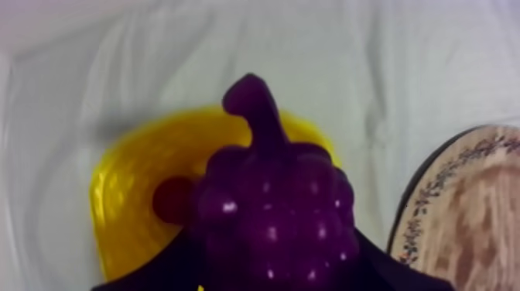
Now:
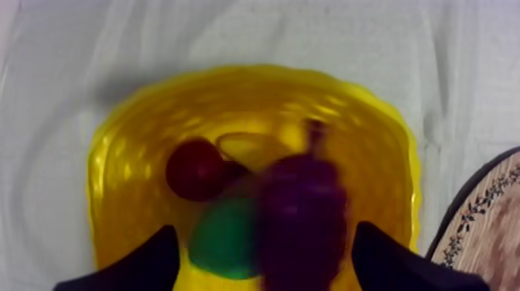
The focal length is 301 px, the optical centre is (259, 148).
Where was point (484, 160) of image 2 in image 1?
[431, 148]
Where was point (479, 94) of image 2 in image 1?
[416, 91]
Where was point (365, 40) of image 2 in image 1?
[304, 64]
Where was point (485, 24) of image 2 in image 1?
[416, 27]
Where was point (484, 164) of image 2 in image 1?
[433, 151]
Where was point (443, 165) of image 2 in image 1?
[391, 159]
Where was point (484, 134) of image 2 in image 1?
[427, 125]
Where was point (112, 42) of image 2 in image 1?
[97, 95]
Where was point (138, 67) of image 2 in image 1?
[121, 114]
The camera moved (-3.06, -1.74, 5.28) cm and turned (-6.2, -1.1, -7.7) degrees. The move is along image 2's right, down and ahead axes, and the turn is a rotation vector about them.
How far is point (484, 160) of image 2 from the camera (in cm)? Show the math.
In image 1: (431, 148)
Lens distortion: too large to triangulate
Estimated depth ≈ 24.3 cm
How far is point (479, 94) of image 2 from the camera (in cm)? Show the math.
In image 1: (416, 91)
Lens distortion: too large to triangulate
Estimated depth ≈ 24.6 cm
